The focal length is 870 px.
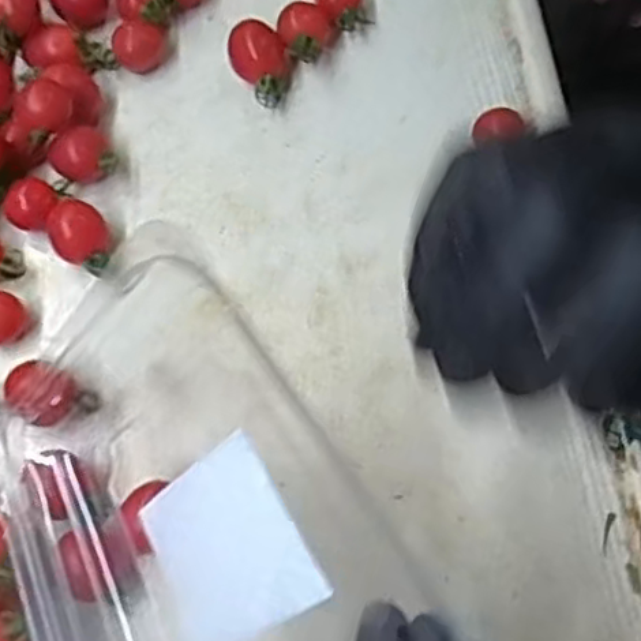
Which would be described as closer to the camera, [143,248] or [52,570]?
[52,570]

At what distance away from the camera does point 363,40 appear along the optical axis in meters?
0.491

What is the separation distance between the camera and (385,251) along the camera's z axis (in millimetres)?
443

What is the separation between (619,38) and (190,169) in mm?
406

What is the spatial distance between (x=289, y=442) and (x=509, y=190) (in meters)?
0.250

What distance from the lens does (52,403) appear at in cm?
41.8

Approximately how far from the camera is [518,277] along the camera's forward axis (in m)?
0.183

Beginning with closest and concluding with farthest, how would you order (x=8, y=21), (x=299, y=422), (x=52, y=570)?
(x=52, y=570), (x=299, y=422), (x=8, y=21)

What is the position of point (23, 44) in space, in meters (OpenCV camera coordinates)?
(-0.163, -0.152, 0.480)

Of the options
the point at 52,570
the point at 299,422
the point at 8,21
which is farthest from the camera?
the point at 8,21

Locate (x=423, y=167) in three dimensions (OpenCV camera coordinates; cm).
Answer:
(5.5, -8.1, 46.1)

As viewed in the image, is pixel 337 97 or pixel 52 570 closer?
pixel 52 570

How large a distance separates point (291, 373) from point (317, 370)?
13mm

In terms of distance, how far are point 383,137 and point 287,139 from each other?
0.172 ft

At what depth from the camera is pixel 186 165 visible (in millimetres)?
471

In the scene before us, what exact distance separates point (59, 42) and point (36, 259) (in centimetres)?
12.5

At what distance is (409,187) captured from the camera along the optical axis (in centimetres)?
45.7

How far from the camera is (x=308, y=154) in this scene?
46.8 centimetres

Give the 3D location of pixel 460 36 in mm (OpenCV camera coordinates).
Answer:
(79, -161, 491)

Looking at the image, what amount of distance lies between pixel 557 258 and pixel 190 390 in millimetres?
276

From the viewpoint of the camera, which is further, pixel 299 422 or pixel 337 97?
pixel 337 97

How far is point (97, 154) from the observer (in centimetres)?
44.9

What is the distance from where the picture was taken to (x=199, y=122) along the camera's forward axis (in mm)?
481
